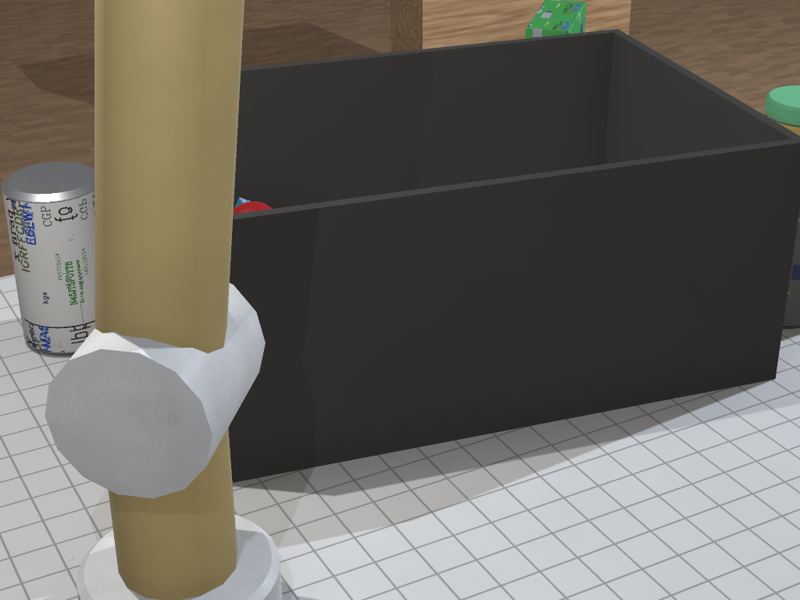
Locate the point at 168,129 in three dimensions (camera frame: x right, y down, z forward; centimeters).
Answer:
(-9.3, -6.9, 54.7)

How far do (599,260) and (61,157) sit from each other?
2.31 metres

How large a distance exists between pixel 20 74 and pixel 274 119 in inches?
104.67

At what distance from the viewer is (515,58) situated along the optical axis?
1.03 meters

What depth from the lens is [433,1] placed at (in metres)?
2.56

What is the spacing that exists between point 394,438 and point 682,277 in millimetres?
207

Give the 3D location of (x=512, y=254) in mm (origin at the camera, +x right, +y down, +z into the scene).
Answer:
(67, -27, 802)

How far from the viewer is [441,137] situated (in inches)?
40.89

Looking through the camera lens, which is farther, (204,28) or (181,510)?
(181,510)

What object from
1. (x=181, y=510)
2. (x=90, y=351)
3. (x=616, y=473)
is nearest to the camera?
(x=90, y=351)

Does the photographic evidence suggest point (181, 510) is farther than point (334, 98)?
No

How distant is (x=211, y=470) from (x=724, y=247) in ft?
1.24

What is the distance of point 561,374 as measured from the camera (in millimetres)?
853

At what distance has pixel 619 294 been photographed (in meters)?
0.84

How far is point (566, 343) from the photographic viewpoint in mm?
844

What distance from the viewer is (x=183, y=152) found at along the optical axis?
553 mm

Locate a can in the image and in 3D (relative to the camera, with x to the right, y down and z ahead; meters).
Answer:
[53,252], at (-0.231, -0.032, 0.905)

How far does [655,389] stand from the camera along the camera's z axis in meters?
0.88
